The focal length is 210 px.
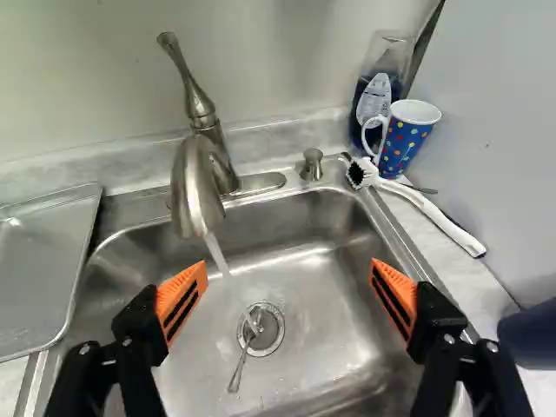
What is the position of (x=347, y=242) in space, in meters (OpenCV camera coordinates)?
(0.152, 0.065, 0.518)

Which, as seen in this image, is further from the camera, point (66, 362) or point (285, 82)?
point (285, 82)

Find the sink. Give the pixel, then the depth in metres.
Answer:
(334, 347), 0.460 metres

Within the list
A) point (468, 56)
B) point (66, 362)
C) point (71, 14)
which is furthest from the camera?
point (468, 56)

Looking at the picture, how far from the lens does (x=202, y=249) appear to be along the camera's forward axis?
494 millimetres

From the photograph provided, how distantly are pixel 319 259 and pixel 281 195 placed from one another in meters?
0.23

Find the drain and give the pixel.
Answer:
[277, 335]

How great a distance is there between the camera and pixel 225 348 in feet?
1.54

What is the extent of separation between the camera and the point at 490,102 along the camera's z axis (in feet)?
0.98

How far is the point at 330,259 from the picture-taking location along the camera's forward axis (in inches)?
22.24

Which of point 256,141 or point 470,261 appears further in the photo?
point 256,141

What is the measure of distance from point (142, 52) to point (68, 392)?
43.7 cm

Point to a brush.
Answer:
[434, 214]

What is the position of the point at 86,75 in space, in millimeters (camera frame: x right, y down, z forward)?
(-323, -229, 324)

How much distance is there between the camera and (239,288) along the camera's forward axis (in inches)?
21.08

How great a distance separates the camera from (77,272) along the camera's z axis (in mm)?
334

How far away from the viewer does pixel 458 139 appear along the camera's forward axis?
1.175 feet

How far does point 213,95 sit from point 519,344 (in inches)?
24.20

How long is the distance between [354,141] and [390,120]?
5.06 inches

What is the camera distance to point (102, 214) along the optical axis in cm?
42.7
